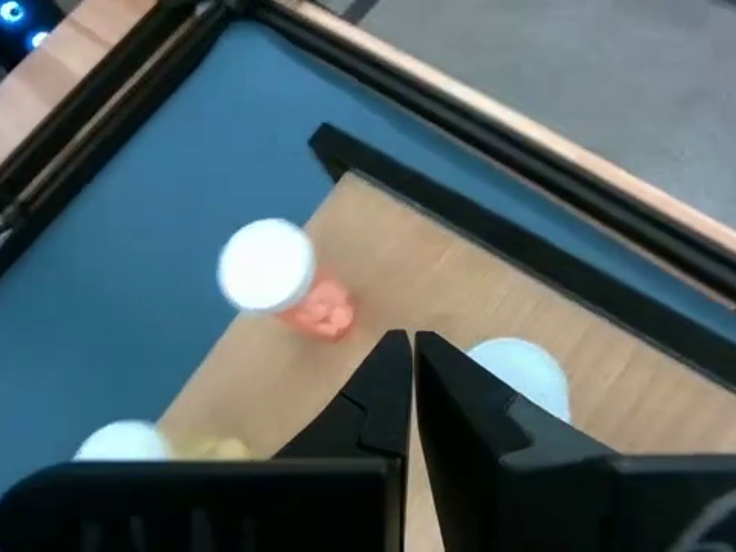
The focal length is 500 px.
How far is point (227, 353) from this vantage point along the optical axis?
0.656ft

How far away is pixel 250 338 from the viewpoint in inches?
7.86

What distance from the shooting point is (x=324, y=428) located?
65 millimetres

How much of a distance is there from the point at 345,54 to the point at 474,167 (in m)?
0.145

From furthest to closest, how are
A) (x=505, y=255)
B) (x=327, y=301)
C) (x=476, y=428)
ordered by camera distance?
1. (x=327, y=301)
2. (x=505, y=255)
3. (x=476, y=428)

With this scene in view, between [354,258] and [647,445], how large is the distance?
12.0 centimetres

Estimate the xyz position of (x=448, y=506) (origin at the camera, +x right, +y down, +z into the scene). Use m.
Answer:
(0.013, 0.036, 0.079)

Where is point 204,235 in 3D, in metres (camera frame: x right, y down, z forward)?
(-0.130, -0.032, 0.396)

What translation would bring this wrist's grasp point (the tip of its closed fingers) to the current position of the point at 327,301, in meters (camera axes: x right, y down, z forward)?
(-0.026, -0.009, 0.080)

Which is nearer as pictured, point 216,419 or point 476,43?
point 216,419

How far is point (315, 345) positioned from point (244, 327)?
32 millimetres

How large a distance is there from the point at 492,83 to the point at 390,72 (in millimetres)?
1011

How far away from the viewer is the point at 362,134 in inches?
15.59

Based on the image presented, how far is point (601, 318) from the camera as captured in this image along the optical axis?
0.559 ft

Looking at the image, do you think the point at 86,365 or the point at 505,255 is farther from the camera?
the point at 86,365

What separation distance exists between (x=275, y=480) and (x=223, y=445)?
16.5cm

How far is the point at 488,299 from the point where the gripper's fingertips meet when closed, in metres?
0.081

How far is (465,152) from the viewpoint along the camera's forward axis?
38.7cm

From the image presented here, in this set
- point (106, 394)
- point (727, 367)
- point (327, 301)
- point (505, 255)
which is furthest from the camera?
point (106, 394)

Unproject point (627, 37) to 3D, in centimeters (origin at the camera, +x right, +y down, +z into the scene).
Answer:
(67.1, -61.5, 126.9)

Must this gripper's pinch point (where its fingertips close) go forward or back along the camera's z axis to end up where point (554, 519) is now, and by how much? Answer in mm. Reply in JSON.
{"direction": "back", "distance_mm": 63}

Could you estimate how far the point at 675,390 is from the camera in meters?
0.160

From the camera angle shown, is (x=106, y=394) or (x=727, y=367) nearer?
(x=727, y=367)

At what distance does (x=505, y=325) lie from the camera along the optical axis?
17.8 centimetres

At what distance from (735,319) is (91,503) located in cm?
36.1

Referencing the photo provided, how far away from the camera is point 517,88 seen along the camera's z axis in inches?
50.42

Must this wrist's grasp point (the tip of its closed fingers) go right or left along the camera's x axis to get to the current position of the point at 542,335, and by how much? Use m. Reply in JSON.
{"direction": "right", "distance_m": 0.050}
